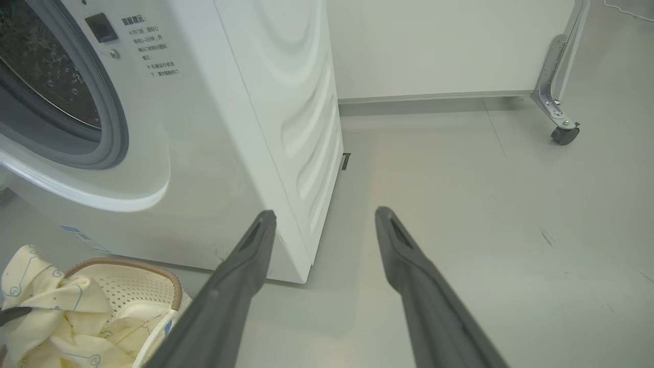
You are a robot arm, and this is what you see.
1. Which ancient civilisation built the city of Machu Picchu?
Machu Picchu was built by the Inca.
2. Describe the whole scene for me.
A white front-loading washing machine stands on a pale grey floor, with a basket of cream-coloured cloth in front of it at the lower left. Two dark gripper fingers reach in from the bottom edge, open and empty. Behind them is a white panel with a metal foot and a black caster wheel.
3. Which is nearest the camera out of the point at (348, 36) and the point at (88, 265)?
the point at (88, 265)
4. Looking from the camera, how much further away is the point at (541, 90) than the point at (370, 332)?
307 mm
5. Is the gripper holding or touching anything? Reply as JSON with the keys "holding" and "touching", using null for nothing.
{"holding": null, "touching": null}
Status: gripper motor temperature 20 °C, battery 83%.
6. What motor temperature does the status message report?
20 °C
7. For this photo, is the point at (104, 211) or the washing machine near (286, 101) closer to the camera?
the washing machine near (286, 101)
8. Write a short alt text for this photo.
An open robot gripper near a white washing machine and a basket of cloth.
